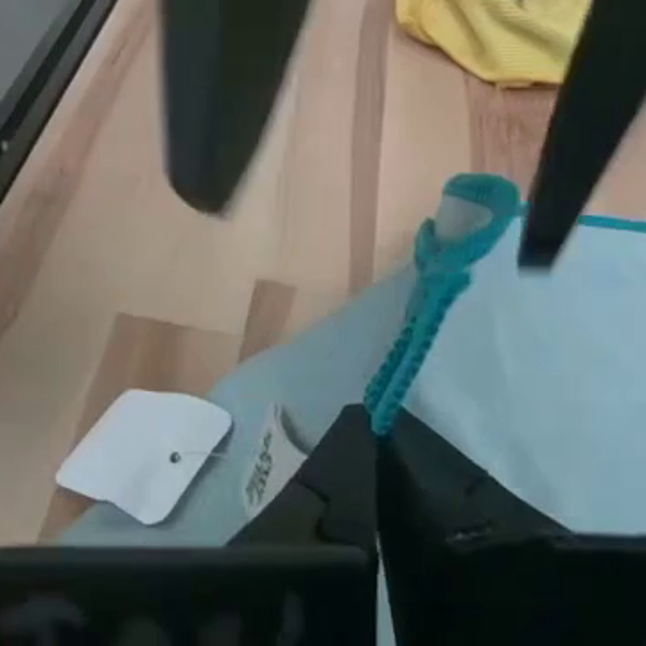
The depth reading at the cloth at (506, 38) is 31.2 cm.
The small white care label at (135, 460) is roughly 3.4 cm across.
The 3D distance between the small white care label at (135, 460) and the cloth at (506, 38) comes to 28.7 cm.
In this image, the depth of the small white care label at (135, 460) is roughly 17.3 cm.
